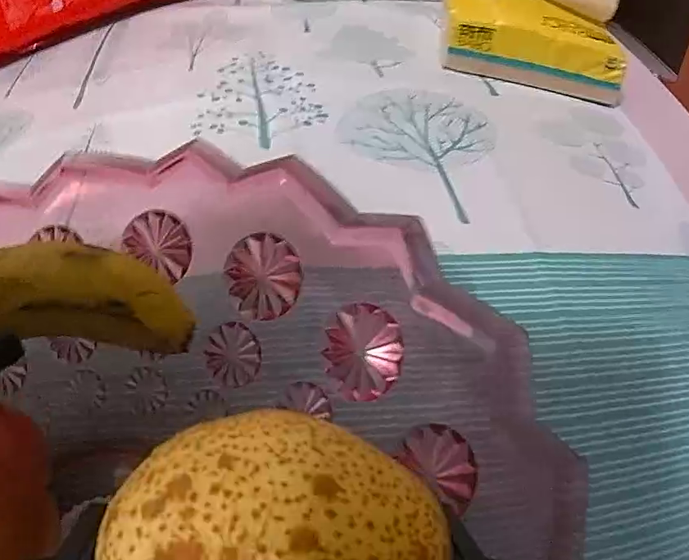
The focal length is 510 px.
(1) Estimate the true distance between the surface at x=79, y=12 and the surface at x=579, y=319.
Solution: Approximately 0.491 m
(2) Next: the surface at x=579, y=319 or the surface at x=42, y=413, which is closer to the camera?
Solution: The surface at x=42, y=413
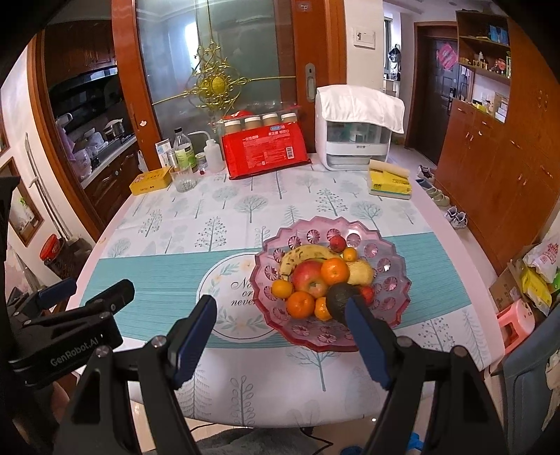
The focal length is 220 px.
(3) Estimate the true distance between the surface at x=230, y=355 and the surface at x=265, y=342.
Solution: Approximately 0.066 m
(4) Next: the surface at x=305, y=292 or the surface at x=436, y=120, which is closer to the camera?
Solution: The surface at x=305, y=292
